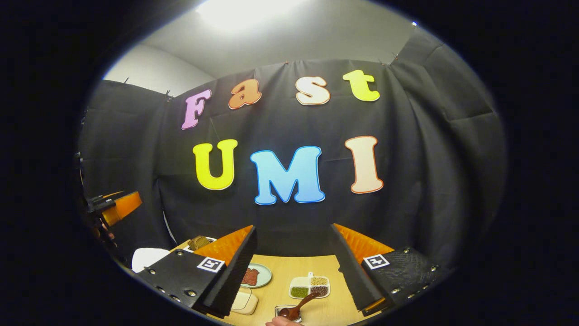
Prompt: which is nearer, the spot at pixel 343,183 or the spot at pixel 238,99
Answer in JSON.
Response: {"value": "spot at pixel 343,183"}

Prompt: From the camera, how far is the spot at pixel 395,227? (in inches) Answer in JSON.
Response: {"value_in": 22.3}

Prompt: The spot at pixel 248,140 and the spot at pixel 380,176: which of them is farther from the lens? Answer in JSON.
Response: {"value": "spot at pixel 248,140"}

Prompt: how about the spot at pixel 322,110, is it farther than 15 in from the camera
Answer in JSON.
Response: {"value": true}

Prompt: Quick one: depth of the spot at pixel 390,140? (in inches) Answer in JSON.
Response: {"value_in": 25.3}

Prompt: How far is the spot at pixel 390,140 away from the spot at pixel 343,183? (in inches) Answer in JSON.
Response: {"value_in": 15.0}

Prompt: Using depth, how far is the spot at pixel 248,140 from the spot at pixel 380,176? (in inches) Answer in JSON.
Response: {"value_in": 28.9}

